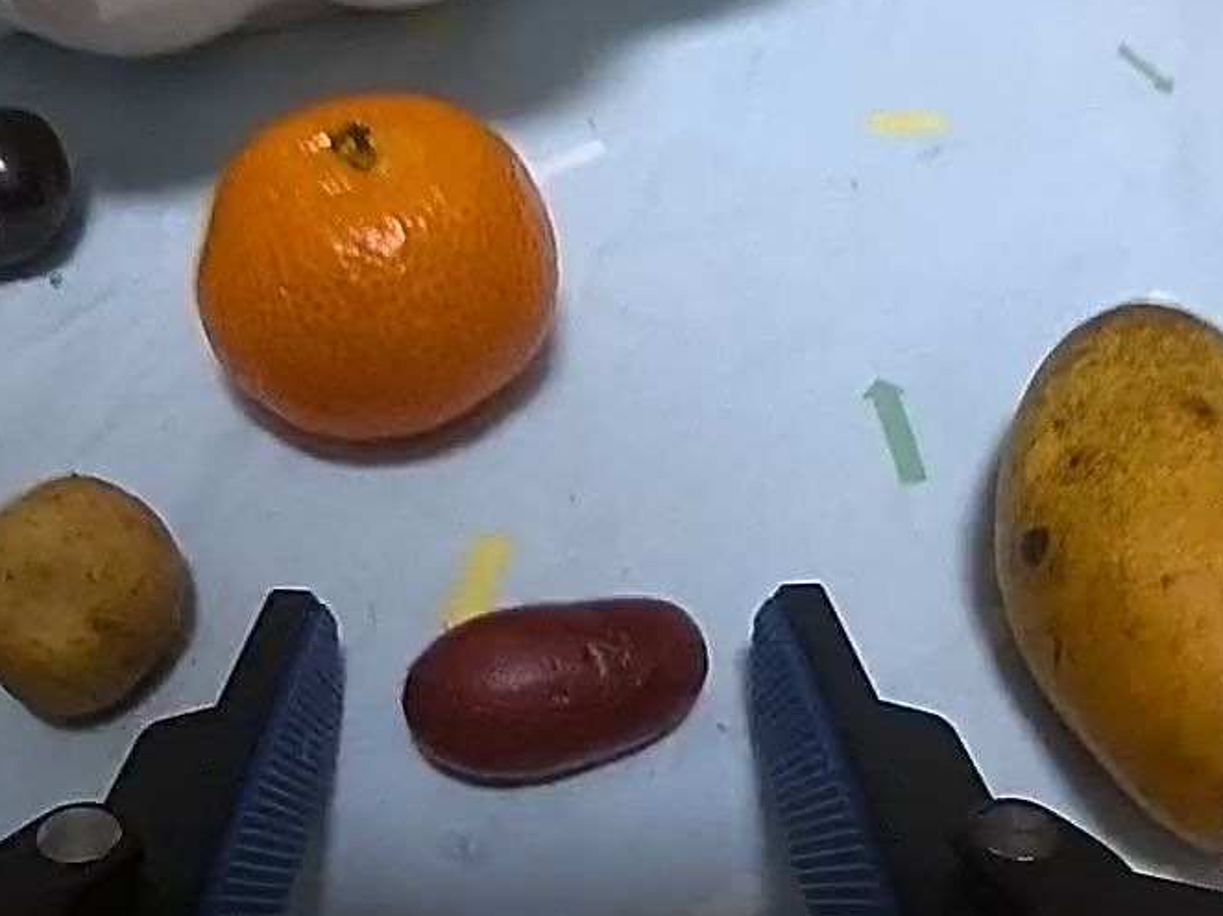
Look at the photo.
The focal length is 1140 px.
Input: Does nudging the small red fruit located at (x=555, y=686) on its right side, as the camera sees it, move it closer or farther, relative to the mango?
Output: farther
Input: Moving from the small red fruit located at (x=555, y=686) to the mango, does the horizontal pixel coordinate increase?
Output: yes
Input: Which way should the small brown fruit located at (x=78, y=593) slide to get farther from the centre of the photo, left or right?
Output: left
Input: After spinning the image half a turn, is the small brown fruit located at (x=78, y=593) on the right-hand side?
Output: yes
